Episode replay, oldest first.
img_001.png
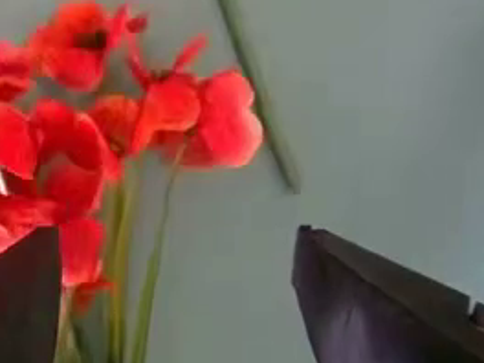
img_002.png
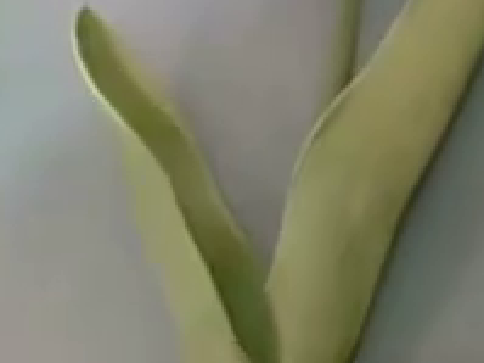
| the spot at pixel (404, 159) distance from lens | 0.110 metres |
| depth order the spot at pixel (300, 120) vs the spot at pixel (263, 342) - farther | the spot at pixel (300, 120) |
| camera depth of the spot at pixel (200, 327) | 0.110 metres |
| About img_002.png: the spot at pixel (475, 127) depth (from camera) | 0.121 metres |
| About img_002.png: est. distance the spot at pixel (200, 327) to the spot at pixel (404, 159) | 0.037 metres |
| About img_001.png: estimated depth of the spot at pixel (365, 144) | 0.249 metres |
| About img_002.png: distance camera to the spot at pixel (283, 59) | 0.141 metres |
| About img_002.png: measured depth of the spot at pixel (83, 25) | 0.155 metres |
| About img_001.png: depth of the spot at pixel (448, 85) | 0.276 metres |
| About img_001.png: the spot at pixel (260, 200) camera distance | 0.220 metres |
